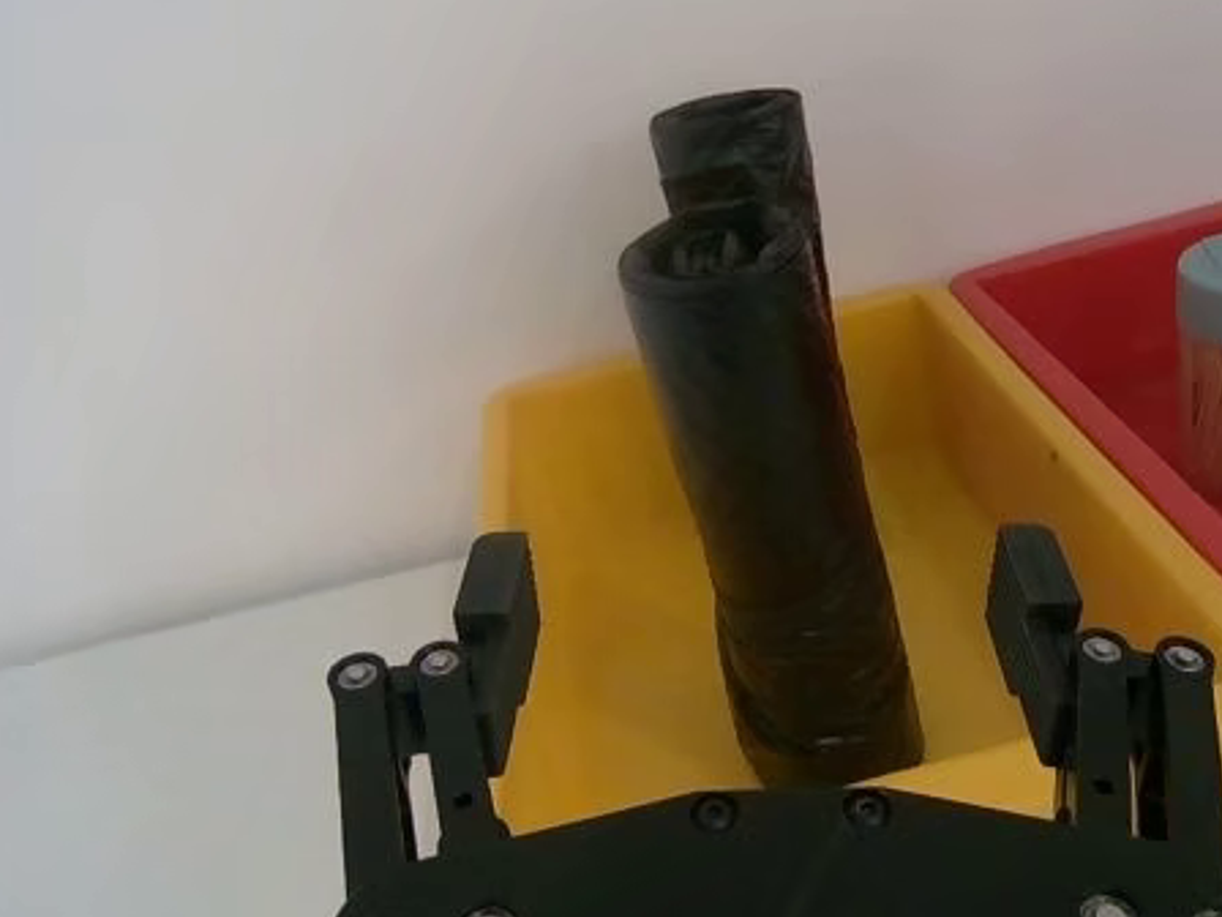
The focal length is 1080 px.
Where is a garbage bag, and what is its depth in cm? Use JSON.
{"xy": [776, 503], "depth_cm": 24.6}
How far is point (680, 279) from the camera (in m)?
0.22
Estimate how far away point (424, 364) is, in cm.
41.9
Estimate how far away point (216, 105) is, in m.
0.34
